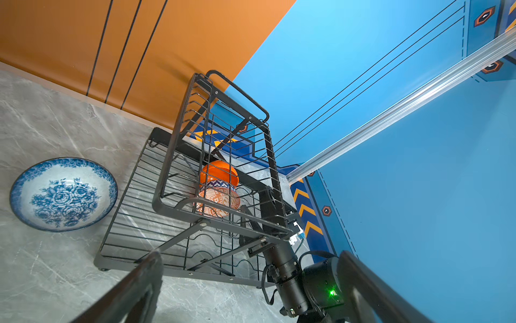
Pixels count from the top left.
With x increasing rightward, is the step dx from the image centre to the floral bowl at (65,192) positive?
no
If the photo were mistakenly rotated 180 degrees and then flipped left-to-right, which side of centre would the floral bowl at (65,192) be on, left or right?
left
